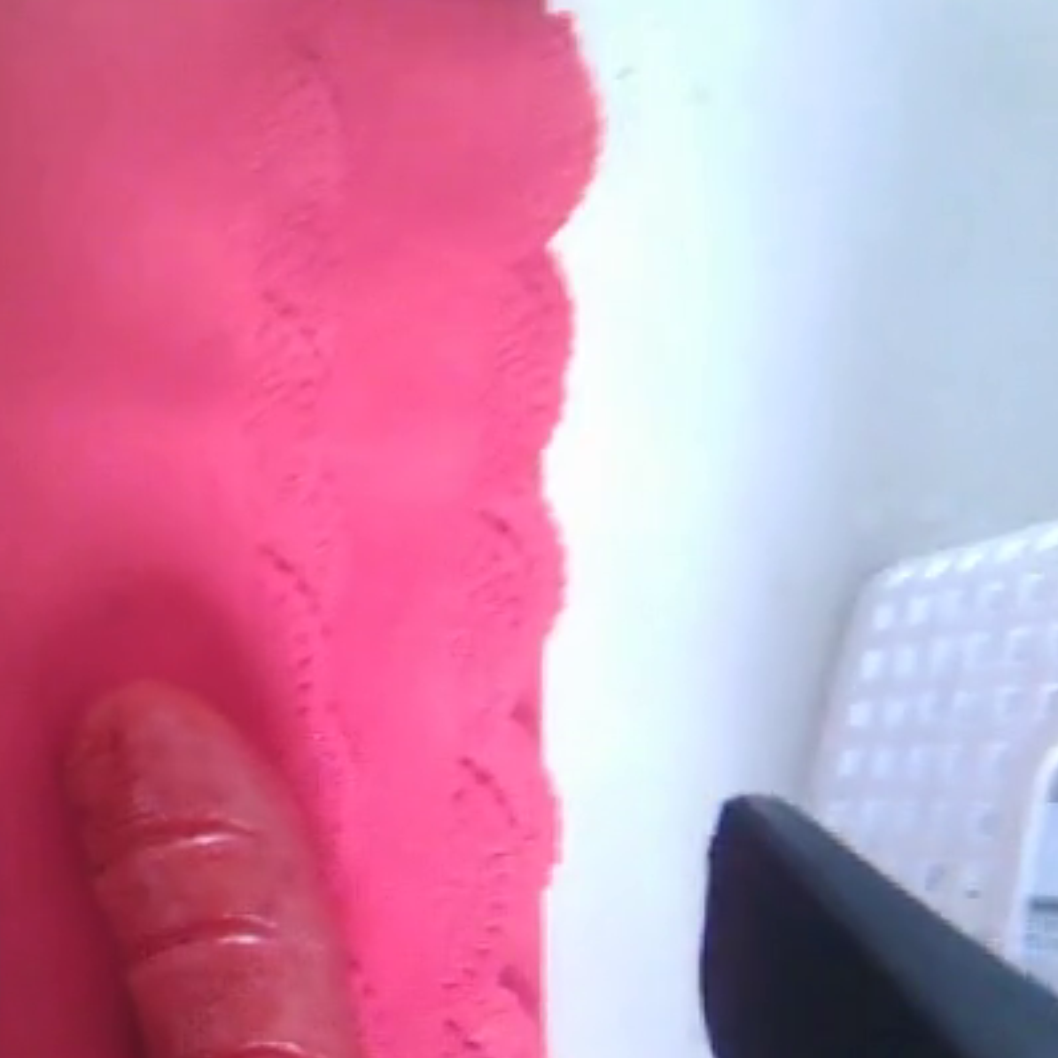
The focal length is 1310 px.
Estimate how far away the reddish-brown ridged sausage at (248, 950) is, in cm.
16.6
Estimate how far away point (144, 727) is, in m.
0.171
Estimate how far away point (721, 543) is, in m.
0.233
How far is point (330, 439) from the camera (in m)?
0.195
